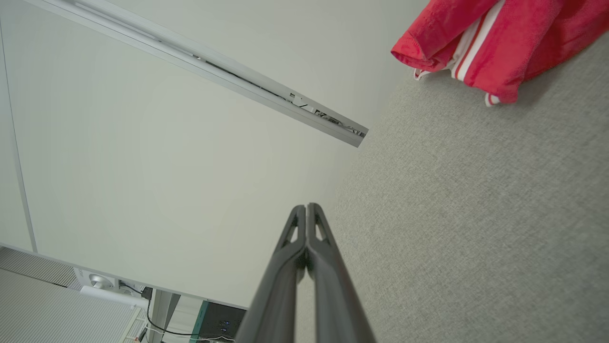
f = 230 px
pixel (202, 205) distance from lens:
848 mm.
depth at pixel (499, 310):
133 mm.
pixel (92, 163) depth:
738 mm.
pixel (556, 104) depth:
142 mm.
